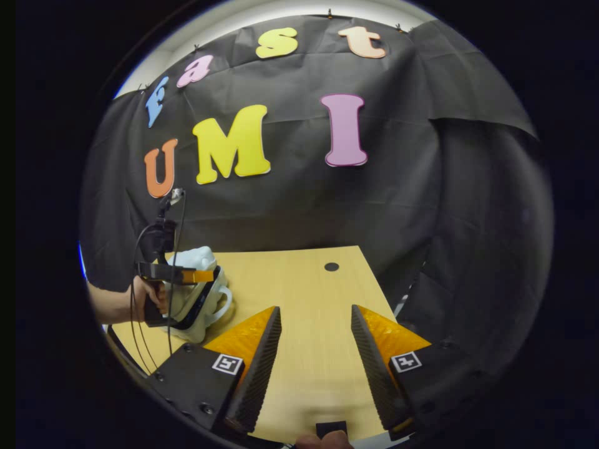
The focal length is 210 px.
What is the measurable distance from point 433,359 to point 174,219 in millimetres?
995

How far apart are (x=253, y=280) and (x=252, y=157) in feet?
1.764

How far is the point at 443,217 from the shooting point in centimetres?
77.3

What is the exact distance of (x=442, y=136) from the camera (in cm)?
67.6

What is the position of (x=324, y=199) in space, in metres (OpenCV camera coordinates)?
(0.099, -0.115, 0.818)

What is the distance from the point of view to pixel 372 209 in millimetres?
828

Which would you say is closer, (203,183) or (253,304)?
(253,304)

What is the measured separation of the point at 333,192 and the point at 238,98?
0.612 meters

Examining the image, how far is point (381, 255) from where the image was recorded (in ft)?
2.994

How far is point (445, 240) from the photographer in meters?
0.767

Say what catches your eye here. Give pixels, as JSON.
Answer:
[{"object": "suitcase", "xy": [189, 259]}]

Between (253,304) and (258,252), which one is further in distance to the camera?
(258,252)

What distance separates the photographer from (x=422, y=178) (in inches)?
29.77

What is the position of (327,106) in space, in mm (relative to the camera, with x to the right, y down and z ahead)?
(99, -520, 667)

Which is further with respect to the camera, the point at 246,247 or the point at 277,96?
the point at 246,247

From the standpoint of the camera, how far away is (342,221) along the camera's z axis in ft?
2.794

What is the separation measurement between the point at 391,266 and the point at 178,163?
115.8 cm

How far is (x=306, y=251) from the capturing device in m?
0.889
